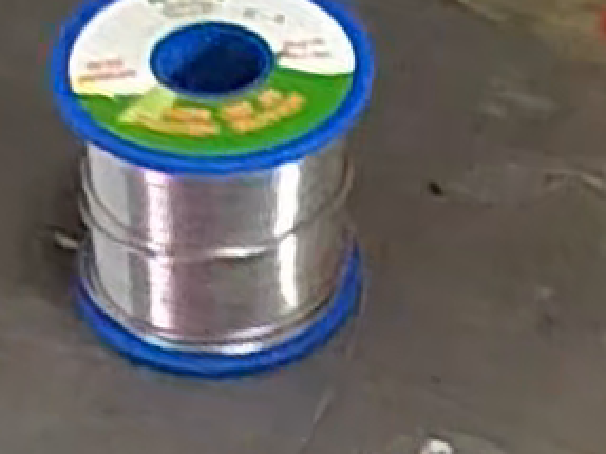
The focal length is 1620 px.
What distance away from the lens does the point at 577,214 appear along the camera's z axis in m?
0.399

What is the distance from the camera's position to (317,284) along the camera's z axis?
372 mm

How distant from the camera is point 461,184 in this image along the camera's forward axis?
16.01 inches

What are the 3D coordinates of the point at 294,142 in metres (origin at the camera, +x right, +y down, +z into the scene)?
(-0.002, -0.017, 0.328)

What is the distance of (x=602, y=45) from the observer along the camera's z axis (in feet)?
1.471

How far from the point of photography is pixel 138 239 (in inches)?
13.97

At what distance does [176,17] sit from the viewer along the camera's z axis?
0.351 meters

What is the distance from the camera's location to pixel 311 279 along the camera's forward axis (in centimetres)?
37.0

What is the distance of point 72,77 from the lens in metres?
0.334

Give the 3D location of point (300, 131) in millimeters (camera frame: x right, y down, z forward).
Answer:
(0, -19, 328)

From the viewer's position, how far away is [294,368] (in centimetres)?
36.2

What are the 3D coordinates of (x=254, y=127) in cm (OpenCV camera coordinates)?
(-1.0, -2.0, 32.7)
